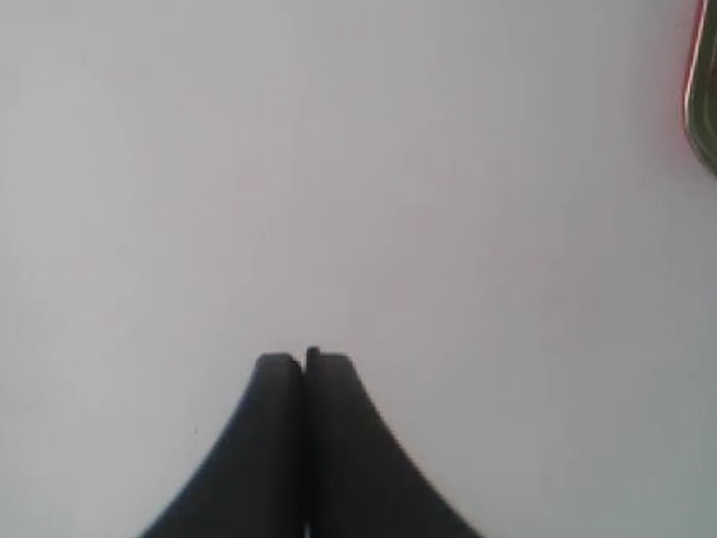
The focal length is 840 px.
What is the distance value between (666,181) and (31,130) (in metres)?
0.191

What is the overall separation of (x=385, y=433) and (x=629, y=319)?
0.192 metres

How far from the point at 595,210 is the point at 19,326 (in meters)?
0.181

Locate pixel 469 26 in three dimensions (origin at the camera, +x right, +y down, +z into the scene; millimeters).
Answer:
(32, -71, 244)

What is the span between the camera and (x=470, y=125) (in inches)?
9.90

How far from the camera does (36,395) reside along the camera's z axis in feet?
0.871

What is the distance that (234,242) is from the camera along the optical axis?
25.6cm

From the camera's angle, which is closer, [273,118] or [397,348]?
[273,118]

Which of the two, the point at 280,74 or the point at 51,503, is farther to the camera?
the point at 51,503

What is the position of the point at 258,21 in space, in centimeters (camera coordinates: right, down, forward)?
(-2.9, -7.3, 23.9)

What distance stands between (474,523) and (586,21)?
6.35 inches

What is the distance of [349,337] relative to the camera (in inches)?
10.49

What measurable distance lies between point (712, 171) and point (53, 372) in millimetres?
210

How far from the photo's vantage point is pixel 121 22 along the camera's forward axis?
0.237 m

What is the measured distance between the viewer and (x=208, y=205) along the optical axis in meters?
0.253

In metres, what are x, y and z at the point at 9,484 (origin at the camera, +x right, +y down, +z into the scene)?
(-0.113, 0.069, 0.272)

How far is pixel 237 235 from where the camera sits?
0.839 ft

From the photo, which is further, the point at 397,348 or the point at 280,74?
the point at 397,348

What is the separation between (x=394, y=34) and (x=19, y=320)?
14.5cm

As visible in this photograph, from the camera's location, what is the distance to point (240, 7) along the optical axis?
0.238m

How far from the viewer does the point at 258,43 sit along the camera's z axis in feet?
0.791
